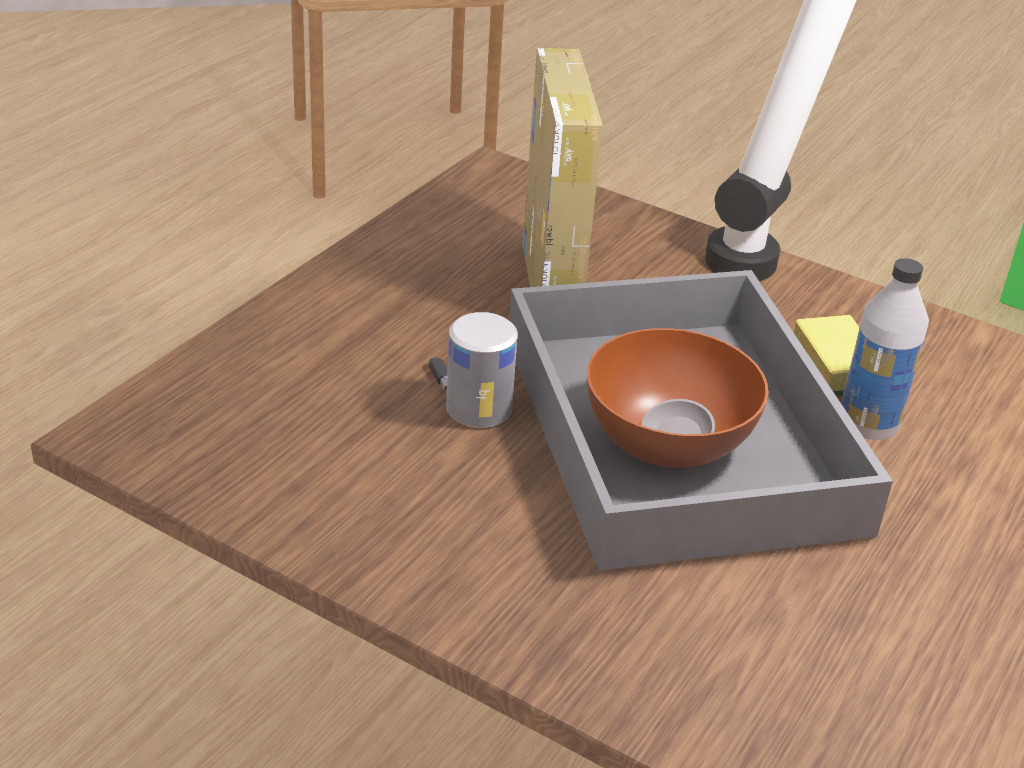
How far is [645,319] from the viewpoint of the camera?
1.770 m

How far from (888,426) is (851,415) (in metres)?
0.042

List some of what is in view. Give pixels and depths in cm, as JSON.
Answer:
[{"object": "box", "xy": [561, 170], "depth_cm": 164.2}, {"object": "plug", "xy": [439, 371], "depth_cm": 167.6}]

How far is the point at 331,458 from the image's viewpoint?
1.559 meters

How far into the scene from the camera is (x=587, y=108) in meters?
1.644

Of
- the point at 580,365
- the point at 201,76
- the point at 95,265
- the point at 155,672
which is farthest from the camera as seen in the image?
the point at 201,76

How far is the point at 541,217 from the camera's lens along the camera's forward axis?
1736mm

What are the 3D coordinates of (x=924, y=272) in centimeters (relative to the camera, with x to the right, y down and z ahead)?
(87.8, -23.7, 311.2)

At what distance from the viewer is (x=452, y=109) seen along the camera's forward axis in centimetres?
358.6

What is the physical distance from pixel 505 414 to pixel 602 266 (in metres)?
0.365

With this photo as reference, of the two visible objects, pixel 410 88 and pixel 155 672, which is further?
pixel 410 88

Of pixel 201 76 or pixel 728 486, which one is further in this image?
pixel 201 76

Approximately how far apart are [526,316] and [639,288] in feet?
0.521

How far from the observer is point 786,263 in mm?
1938

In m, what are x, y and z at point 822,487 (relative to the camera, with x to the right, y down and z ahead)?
(0.308, 0.103, 1.451)

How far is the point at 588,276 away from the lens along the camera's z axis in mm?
1883

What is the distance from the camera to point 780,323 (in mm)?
1684

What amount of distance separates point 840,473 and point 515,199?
2.249 ft
